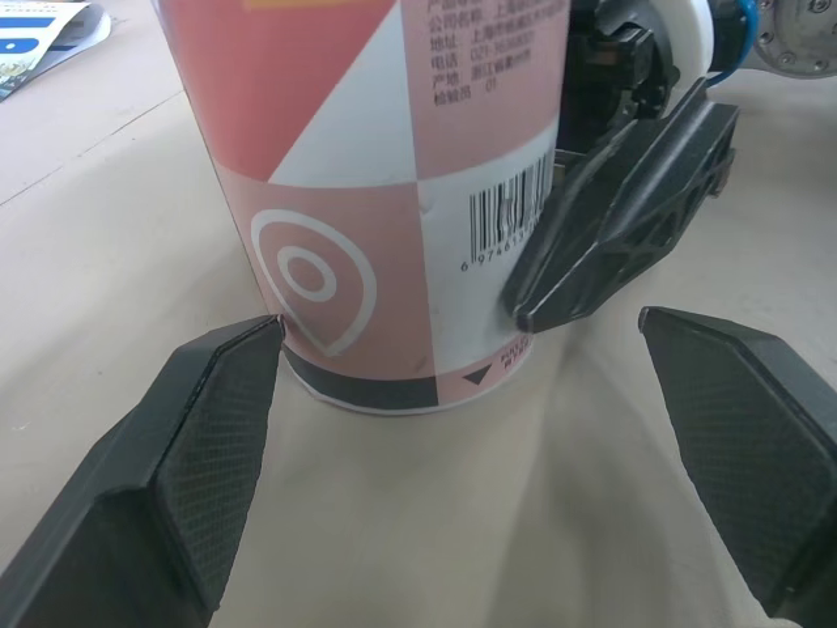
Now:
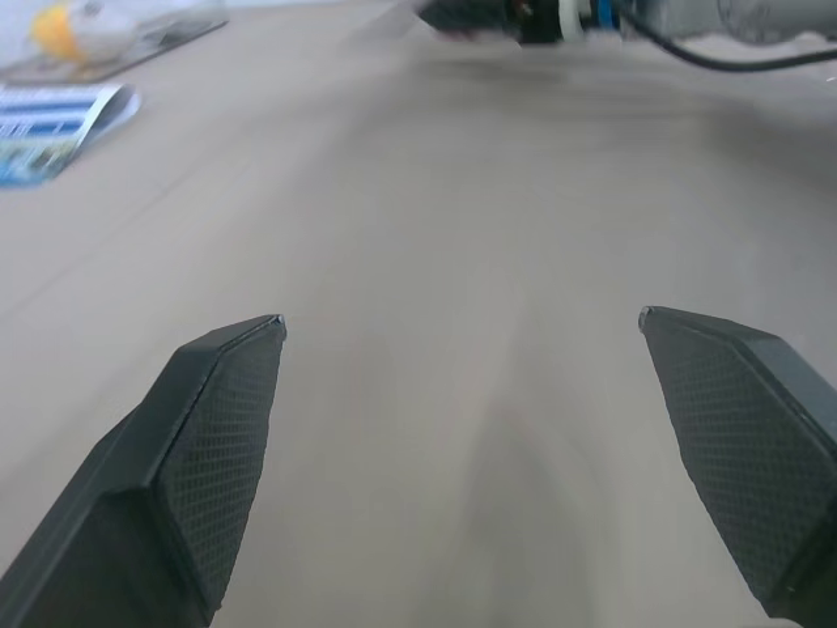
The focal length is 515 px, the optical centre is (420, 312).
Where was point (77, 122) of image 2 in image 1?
[32, 41]
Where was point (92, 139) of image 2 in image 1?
[49, 64]
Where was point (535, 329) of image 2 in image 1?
hidden
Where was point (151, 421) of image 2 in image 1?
on the gripper
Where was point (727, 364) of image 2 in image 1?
on the gripper
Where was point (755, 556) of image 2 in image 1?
on the gripper
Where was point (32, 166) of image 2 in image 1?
out of view
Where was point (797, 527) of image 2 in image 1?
on the gripper
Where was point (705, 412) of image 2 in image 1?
on the gripper
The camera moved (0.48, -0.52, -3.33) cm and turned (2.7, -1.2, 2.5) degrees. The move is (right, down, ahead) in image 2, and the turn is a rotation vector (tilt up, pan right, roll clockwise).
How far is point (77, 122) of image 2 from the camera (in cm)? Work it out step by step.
In image 1: (32, 41)
Lens distortion: small
With the camera's turn undone = (32, 41) rotated by (-2.7, 1.2, -2.5) degrees = (47, 91)
Disparity in y = 91 - 122 = -31 px
Pixels from centre = 91 - 312 = -221 px
Depth = (focal length * move down - pixels from centre * move ahead) / disparity = (515 * (-0.52) - (-221) * (-3.33)) / (-31) = (-267.8 - 735.93) / (-31) = -1003.73 / (-31) = 32.4 cm
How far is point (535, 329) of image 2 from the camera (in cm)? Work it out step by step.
In image 1: hidden, so can't triangulate
Depth ~ 18.1 cm
